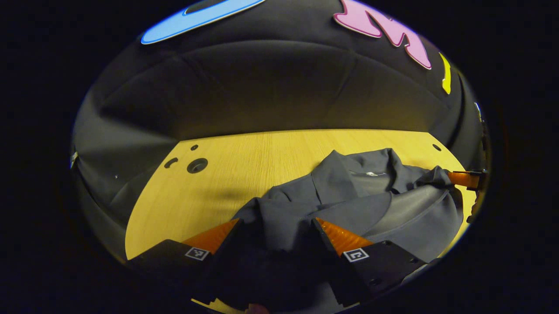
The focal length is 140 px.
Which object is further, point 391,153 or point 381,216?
point 391,153

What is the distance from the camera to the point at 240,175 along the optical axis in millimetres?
241

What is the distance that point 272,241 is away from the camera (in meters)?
0.133

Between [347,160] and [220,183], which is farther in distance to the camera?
[347,160]

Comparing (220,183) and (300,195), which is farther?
(220,183)

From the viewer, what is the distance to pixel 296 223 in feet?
0.491

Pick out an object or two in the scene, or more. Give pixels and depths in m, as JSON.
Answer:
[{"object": "wooden table", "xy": [244, 161], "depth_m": 0.271}, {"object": "grey collared garment", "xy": [349, 200], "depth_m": 0.179}]

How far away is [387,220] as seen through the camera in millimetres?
140

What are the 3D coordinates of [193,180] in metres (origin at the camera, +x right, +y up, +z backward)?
(-0.165, -0.044, -0.230)

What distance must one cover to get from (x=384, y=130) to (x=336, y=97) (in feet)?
0.815

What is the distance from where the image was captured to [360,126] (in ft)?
1.159

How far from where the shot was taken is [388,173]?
0.226m

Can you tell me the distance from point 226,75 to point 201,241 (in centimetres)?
28.9

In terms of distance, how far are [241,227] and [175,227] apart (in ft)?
0.415

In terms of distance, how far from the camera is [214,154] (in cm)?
29.2

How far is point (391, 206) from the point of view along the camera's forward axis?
0.156 m

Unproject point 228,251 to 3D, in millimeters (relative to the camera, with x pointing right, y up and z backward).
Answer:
(-39, -79, -80)

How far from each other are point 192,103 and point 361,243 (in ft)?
1.246
